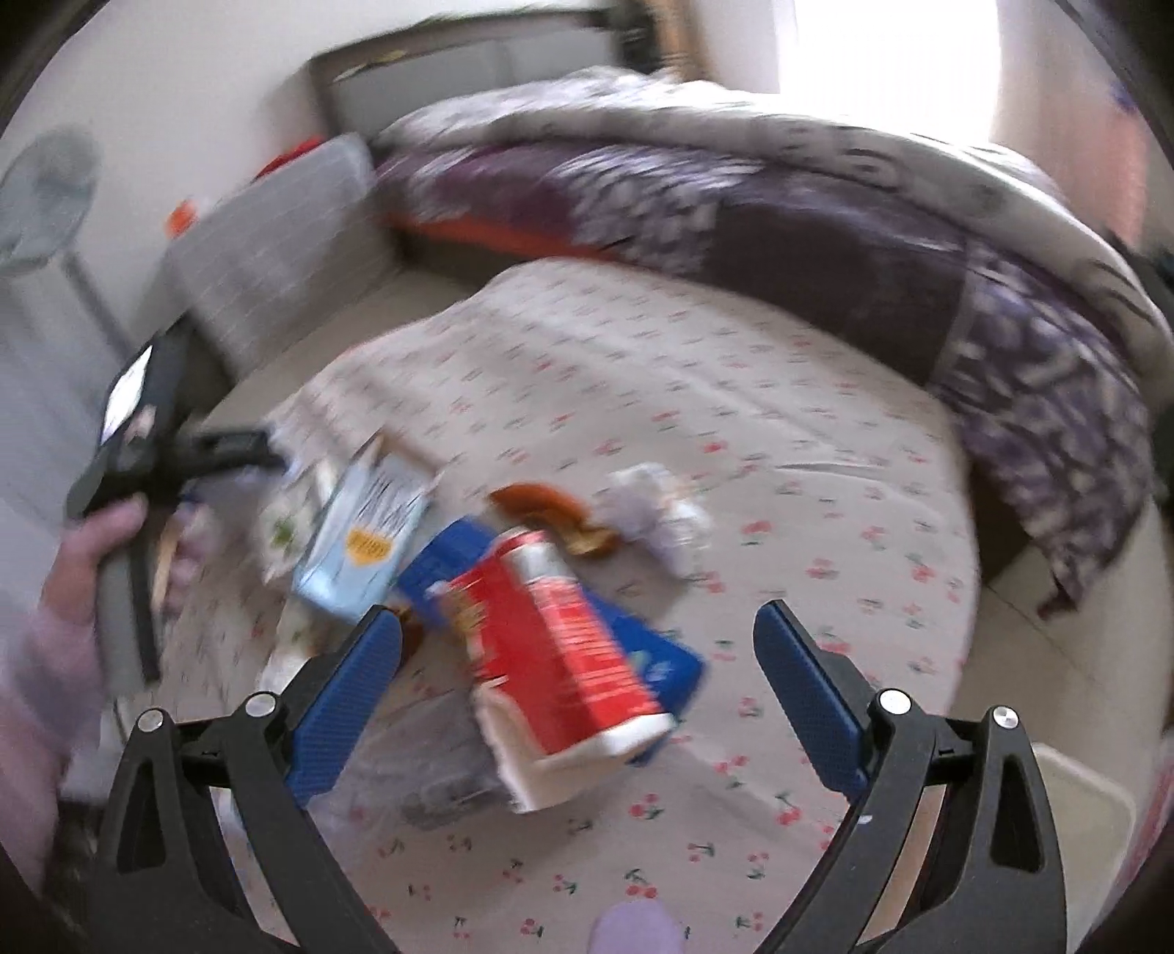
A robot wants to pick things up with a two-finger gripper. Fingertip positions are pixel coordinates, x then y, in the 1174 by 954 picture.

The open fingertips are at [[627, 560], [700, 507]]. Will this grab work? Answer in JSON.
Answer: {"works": true}

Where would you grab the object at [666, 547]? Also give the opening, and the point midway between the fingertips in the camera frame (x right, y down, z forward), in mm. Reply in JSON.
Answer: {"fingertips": [[597, 486], [705, 583]], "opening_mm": 87, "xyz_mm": [38, 24, 245]}

